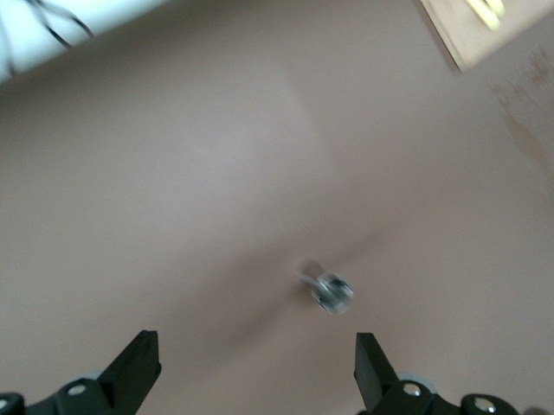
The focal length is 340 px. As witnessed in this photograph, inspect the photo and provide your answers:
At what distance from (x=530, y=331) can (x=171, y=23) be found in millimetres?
828

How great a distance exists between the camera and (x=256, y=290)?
0.53 meters

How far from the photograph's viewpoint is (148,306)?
50.5 centimetres

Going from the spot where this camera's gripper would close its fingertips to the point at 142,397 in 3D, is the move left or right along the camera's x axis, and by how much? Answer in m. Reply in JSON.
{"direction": "left", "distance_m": 0.046}

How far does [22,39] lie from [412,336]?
754 mm

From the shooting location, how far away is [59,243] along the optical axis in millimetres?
477

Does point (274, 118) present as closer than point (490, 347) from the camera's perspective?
Yes

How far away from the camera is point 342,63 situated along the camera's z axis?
21.32 inches

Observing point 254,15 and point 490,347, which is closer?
point 254,15

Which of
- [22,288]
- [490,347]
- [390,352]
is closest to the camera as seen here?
[22,288]

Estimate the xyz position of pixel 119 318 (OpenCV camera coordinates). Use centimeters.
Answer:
(-24.0, 16.1, 49.8)

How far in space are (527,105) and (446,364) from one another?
1.627 feet

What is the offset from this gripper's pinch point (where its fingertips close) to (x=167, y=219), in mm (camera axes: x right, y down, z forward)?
(-159, -50, 339)

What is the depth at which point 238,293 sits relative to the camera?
1.737 ft

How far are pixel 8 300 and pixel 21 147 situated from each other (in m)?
0.22

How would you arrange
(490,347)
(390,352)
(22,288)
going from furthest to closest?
(490,347)
(390,352)
(22,288)

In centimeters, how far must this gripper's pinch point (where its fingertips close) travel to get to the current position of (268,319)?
39.3

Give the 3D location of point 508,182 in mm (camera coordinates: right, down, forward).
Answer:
(420, -52, 610)

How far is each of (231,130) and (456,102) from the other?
1.295 feet

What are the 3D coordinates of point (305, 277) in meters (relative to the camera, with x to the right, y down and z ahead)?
(0.041, 0.109, 0.547)

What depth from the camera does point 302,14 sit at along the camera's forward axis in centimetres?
52.5

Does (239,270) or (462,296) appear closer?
(239,270)

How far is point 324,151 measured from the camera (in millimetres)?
544

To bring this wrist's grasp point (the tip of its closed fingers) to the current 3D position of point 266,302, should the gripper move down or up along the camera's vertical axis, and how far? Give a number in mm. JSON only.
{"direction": "down", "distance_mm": 84}

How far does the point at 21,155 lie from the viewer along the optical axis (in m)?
0.46

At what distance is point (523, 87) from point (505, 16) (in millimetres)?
127

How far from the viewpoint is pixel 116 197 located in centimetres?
48.9
